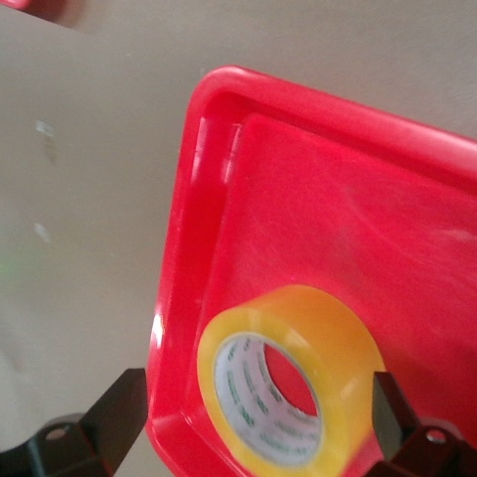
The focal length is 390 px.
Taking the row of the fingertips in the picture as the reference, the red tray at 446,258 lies above it.
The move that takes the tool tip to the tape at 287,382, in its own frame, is 1.0 centimetres to the right, 5.4 centimetres down and 10.5 centimetres forward.
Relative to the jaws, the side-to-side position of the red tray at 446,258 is 9.0 centimetres to the right.
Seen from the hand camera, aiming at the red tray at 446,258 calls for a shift up.
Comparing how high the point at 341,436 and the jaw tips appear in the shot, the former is lower.
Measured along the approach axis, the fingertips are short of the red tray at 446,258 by 3.4 centimetres.
